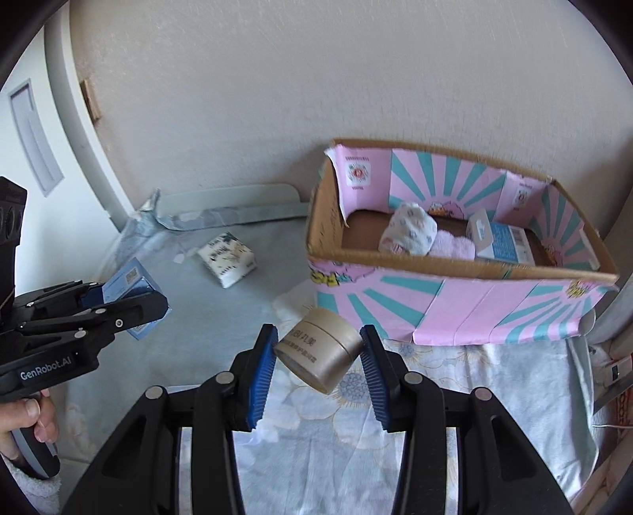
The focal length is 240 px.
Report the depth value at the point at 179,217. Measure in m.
0.327m

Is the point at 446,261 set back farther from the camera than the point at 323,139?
No

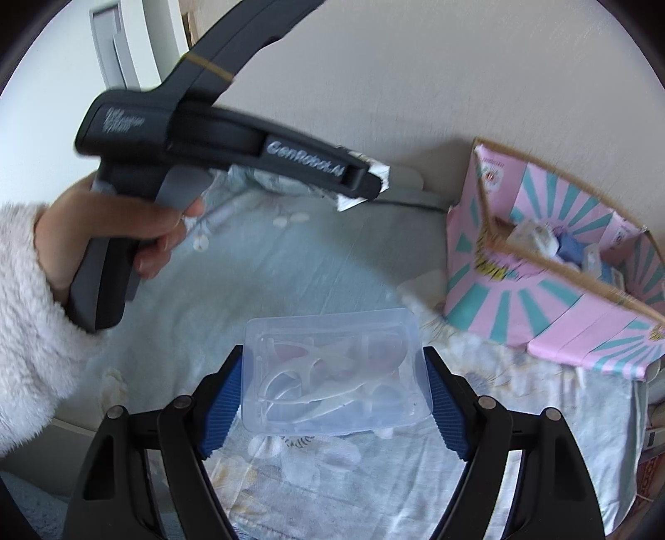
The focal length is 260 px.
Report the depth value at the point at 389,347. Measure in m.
0.113m

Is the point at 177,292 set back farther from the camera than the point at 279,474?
Yes

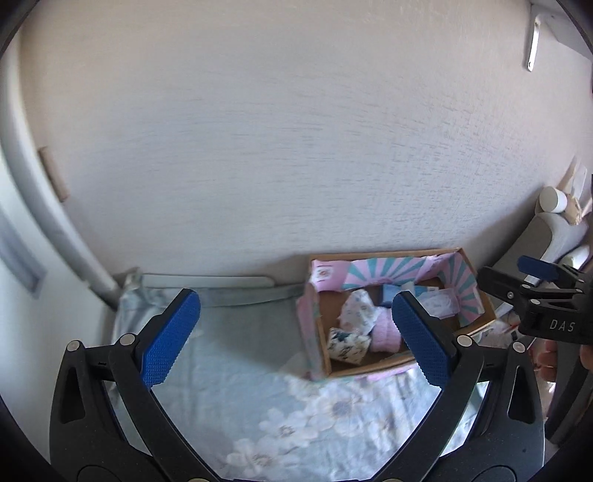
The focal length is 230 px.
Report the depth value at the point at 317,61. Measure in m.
0.168m

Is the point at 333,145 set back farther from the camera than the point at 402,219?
No

